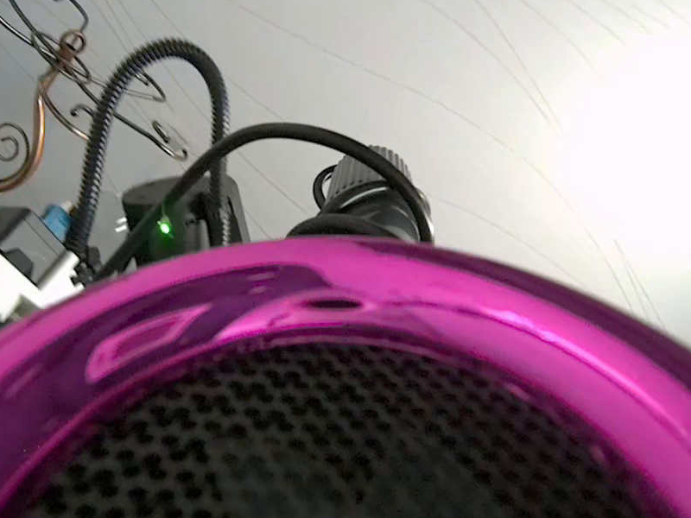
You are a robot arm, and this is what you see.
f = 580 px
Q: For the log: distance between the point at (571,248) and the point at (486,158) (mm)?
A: 156
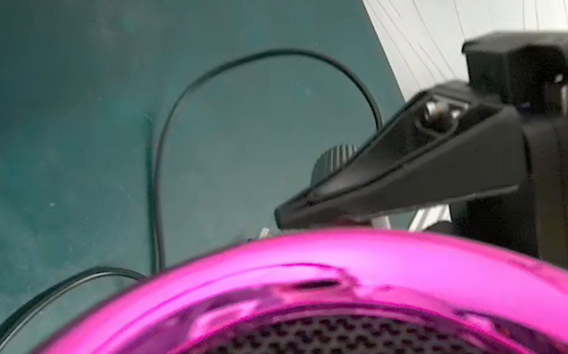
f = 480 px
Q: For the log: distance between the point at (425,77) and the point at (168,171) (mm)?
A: 496
